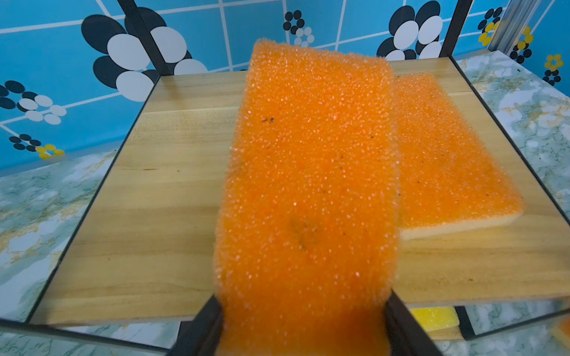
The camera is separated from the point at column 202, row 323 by 7.8 centimeters.
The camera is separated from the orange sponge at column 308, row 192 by 9.1 centimeters.
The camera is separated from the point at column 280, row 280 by 8.3 centimeters.
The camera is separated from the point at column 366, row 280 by 8.2 centimeters.
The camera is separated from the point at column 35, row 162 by 48.4 centimeters.
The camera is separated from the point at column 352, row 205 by 8.9 centimeters.
